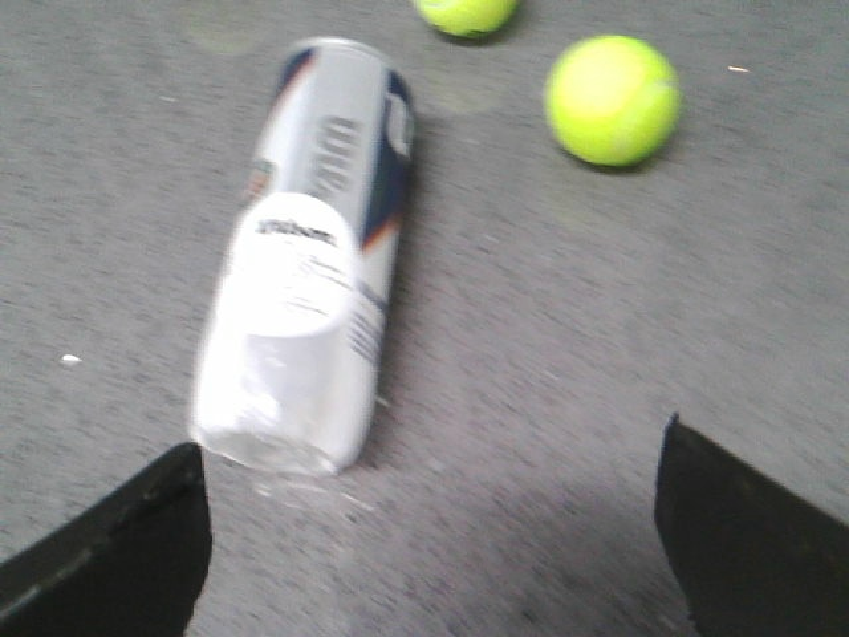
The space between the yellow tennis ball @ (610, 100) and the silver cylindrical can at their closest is 7.3 cm.
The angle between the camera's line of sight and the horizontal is 61 deg.
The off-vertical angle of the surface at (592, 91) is 50 deg.
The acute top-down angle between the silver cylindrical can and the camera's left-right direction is 84 deg.
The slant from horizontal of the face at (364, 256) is 55 deg.
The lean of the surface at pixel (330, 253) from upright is 62 deg.
